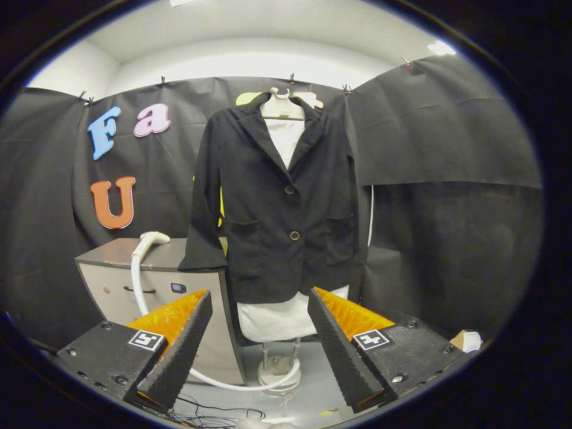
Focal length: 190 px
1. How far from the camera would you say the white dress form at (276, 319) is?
17.3 in
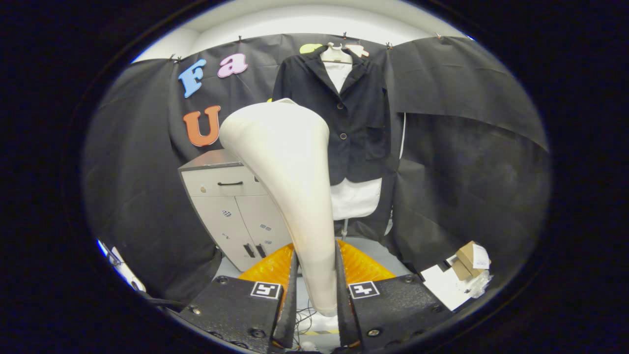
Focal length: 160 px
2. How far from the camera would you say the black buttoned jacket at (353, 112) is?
20.4 in
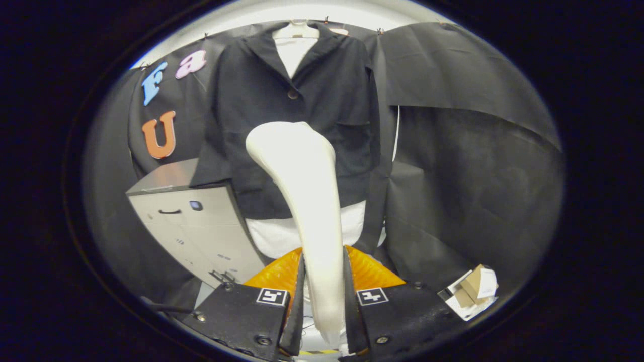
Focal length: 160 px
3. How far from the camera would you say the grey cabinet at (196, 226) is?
14.0 in
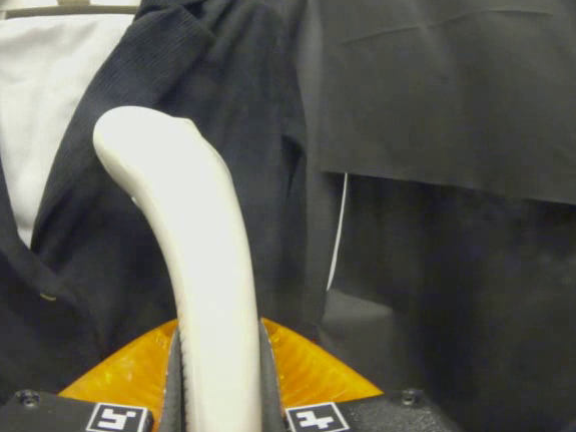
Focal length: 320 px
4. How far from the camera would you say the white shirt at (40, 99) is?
5.8 in
